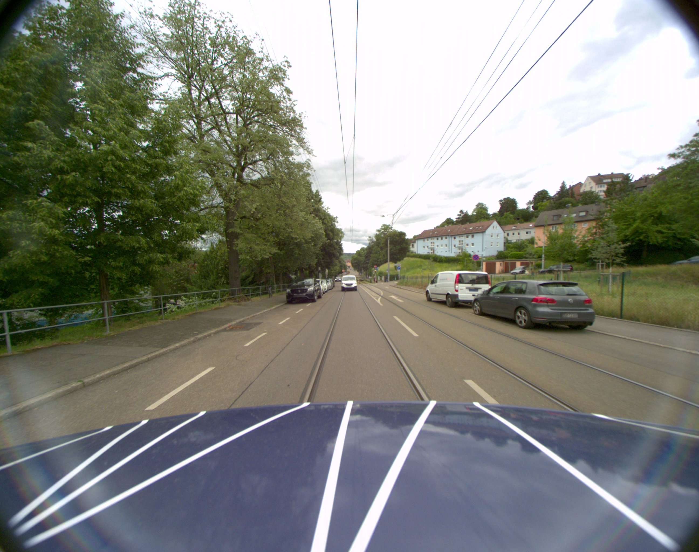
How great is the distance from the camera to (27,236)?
511 centimetres

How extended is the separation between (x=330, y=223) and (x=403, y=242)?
39.5 m

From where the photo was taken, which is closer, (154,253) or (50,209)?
(50,209)

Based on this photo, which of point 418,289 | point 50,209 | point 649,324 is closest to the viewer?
point 50,209

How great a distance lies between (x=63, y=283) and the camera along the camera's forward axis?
23.5 ft

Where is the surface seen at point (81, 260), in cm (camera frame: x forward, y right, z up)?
(661, -725, 50)

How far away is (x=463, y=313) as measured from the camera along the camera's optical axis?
1138 centimetres

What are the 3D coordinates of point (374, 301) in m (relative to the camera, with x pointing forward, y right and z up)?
(16.91, 1.63, -1.54)

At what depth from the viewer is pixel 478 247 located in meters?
77.8

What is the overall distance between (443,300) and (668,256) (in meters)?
48.0

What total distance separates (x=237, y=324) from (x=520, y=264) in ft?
193

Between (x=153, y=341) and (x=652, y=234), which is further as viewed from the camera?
(x=652, y=234)

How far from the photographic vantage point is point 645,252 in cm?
3734

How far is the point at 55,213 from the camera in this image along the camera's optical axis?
5.53 m

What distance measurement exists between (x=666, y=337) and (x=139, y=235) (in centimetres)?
1549

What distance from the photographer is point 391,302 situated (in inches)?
637

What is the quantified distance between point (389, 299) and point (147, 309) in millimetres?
19866

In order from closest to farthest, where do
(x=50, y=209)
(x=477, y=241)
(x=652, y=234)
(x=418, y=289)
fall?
(x=50, y=209) < (x=418, y=289) < (x=652, y=234) < (x=477, y=241)

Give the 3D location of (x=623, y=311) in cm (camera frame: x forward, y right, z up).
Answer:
(822, 914, -111)

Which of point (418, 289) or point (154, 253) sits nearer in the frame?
point (154, 253)

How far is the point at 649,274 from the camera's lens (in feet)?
96.3

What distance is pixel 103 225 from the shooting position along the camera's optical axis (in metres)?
7.47

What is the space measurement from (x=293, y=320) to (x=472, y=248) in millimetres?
81859
